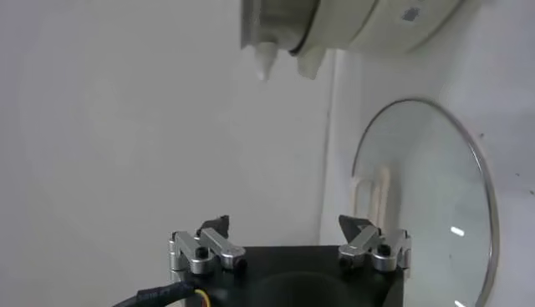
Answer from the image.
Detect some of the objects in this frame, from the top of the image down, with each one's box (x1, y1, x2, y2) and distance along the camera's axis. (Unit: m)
white electric pot: [242, 0, 463, 80]; 0.294 m
clear glass lid: [354, 100, 498, 307]; 0.333 m

